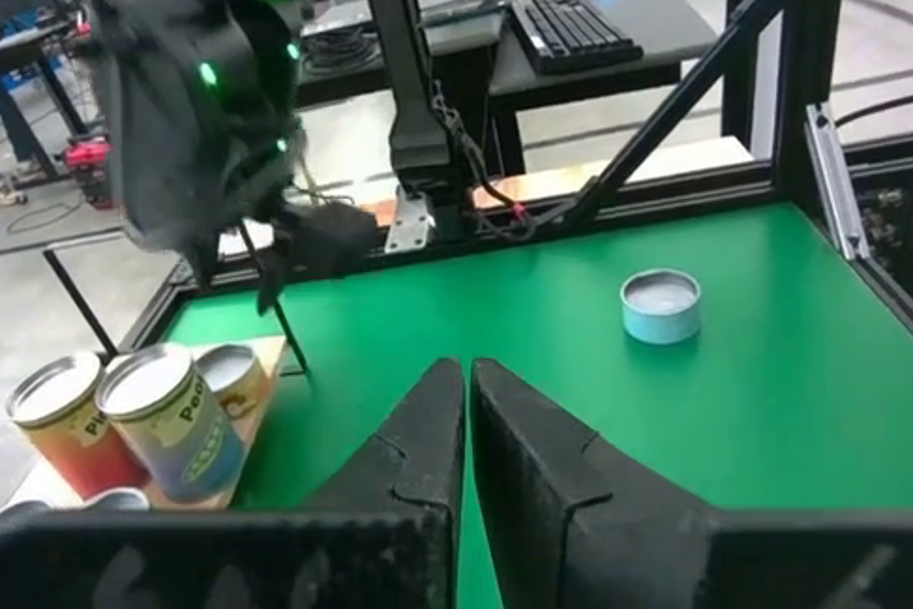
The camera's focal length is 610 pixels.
Prompt: From end to end, how long is the wide can at pixel (156, 401)? Report lengths in mm.
Response: 115mm or so.

